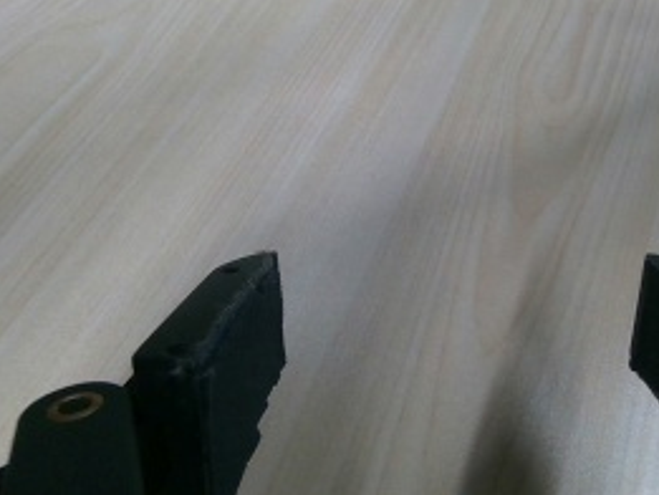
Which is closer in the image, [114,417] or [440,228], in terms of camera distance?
[114,417]

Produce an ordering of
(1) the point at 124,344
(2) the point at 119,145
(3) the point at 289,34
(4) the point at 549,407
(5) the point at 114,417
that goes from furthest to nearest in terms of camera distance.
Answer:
(3) the point at 289,34, (2) the point at 119,145, (1) the point at 124,344, (4) the point at 549,407, (5) the point at 114,417

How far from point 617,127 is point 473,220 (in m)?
0.06

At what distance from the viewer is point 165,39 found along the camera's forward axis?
213mm

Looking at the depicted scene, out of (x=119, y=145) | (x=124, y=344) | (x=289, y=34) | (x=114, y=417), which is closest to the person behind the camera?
(x=114, y=417)

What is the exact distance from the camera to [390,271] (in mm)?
150

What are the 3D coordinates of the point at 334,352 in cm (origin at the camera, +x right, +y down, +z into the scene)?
(0.2, 2.7, 14.0)

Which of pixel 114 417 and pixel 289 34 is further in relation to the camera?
pixel 289 34

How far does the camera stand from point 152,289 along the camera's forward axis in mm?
156

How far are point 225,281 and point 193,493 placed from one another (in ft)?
0.10

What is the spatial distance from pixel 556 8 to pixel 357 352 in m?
0.16

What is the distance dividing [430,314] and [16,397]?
0.10 metres

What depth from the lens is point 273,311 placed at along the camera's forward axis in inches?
3.86

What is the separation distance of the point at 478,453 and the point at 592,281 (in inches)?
2.24

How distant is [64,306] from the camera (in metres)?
0.16

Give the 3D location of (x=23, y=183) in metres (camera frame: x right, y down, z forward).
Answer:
(-0.092, -0.020, 0.182)

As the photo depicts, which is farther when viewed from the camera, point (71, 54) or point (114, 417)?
point (71, 54)

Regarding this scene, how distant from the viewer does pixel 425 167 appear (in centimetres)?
16.8

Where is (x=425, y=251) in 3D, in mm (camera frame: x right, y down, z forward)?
(27, 1, 153)

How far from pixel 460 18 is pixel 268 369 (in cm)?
16.5

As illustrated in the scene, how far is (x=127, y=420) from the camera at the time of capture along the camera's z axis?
68 mm

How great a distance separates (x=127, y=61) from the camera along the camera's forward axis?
0.21 meters

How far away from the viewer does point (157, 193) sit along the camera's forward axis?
174 millimetres
